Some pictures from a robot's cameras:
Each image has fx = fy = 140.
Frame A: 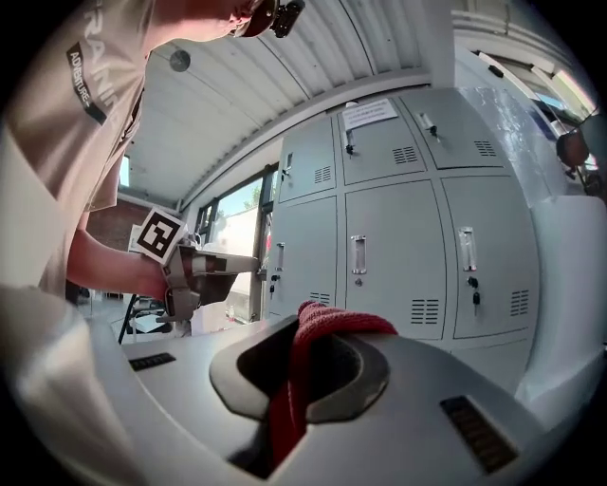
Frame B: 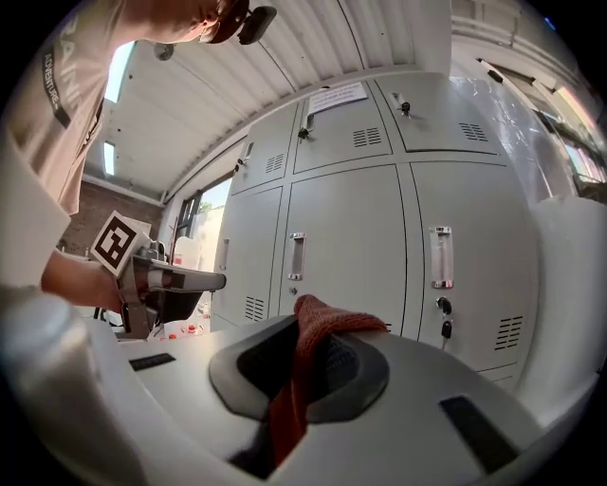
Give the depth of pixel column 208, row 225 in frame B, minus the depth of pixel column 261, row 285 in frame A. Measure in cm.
56.2 cm

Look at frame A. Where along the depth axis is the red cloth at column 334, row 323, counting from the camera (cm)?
7.9 cm

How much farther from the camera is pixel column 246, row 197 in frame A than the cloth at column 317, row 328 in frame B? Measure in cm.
220.7 cm

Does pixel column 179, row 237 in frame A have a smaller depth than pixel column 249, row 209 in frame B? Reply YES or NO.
YES

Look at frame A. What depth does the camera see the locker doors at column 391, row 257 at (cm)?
34.4 cm

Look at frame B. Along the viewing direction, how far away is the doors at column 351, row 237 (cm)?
27.9 cm

